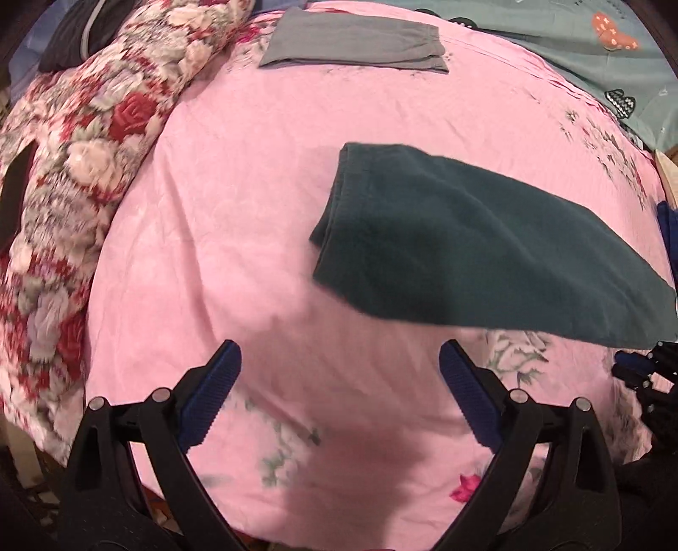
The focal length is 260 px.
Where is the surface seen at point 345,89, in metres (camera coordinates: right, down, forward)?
(0.008, -0.212, 0.253)

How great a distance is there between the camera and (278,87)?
0.837 ft

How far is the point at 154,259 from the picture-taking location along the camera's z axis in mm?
181

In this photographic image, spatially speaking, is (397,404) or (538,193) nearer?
(397,404)

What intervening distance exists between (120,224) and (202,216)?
0.110 meters

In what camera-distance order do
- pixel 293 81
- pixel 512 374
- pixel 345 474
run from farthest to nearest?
1. pixel 293 81
2. pixel 512 374
3. pixel 345 474

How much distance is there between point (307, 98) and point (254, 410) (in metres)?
0.303

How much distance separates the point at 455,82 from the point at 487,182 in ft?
0.658

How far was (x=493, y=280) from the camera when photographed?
17.5 cm

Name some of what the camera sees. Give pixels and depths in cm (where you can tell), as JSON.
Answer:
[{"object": "dark teal pants", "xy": [465, 240], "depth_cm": 18.3}, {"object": "red-and-white floral quilt", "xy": [84, 148]}, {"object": "folded grey garment", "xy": [355, 43]}, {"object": "pink bedsheet", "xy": [232, 190], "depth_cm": 20.7}, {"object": "pale teal blanket", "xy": [593, 51]}]

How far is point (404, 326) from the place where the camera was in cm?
16.7

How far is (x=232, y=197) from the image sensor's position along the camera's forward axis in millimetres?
205

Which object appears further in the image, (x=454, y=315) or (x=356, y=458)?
(x=454, y=315)

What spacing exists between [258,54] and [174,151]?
0.209m

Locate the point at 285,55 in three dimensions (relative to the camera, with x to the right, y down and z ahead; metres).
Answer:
(-0.072, -0.292, 0.261)

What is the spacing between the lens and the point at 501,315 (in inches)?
6.60

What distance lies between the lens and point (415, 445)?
0.137 meters

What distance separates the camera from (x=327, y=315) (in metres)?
0.171
